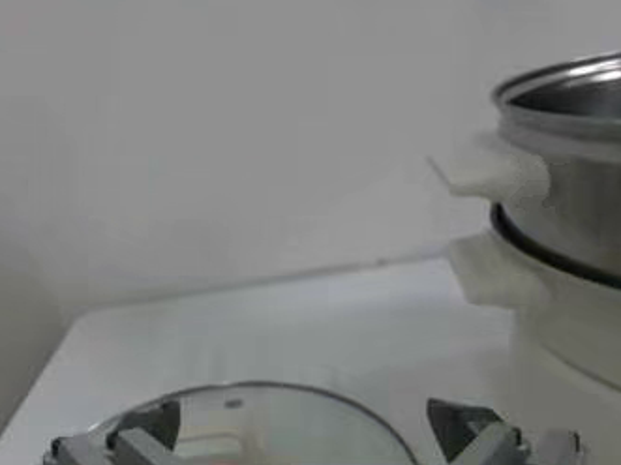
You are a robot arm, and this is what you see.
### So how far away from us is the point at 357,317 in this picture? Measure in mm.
I'd say 602 mm.

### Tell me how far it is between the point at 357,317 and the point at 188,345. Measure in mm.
Somewhere around 167 mm.

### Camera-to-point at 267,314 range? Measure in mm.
Maybe 637 mm.

